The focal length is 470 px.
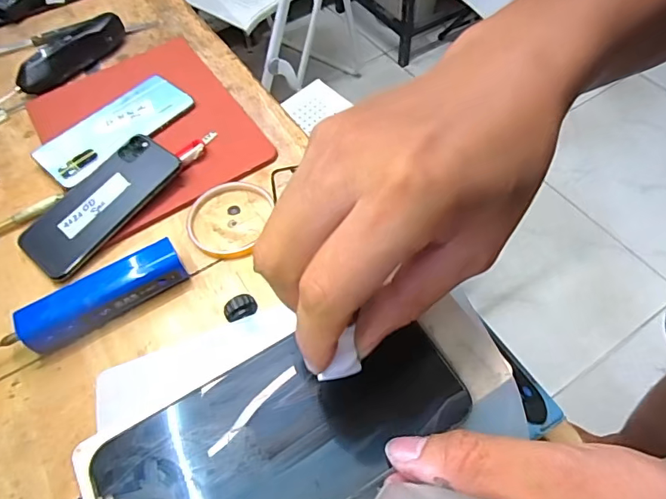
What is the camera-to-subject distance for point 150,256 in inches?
15.34

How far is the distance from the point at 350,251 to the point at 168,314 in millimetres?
290

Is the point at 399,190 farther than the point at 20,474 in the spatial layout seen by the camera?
No

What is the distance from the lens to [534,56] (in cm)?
18.0

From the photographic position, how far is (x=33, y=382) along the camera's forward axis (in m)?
0.366

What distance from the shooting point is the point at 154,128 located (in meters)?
0.495

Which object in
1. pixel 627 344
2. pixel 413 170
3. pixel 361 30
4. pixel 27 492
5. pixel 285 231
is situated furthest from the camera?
pixel 361 30

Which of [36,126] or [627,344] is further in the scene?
[627,344]

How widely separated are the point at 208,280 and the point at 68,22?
46.5cm

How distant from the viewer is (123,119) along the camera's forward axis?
50.0cm

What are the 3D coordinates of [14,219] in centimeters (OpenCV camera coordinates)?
(-29.8, -2.8, 43.9)

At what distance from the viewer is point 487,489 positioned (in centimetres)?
17.0

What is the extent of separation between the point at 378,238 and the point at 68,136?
0.457 meters

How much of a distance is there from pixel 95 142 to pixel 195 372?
1.158 feet

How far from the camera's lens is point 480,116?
0.159 meters

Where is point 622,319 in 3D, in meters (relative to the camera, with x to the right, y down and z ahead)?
(0.688, 0.165, 1.116)

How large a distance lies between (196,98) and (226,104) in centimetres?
3.3

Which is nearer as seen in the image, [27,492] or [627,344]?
[27,492]

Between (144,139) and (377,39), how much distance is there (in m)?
1.425

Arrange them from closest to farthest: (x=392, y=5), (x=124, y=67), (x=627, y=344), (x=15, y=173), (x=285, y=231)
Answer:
(x=285, y=231) < (x=15, y=173) < (x=124, y=67) < (x=627, y=344) < (x=392, y=5)

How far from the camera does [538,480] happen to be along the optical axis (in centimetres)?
16.1

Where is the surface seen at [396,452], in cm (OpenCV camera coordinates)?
(2.6, 8.3, 19.1)

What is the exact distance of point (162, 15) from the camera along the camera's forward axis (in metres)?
0.622
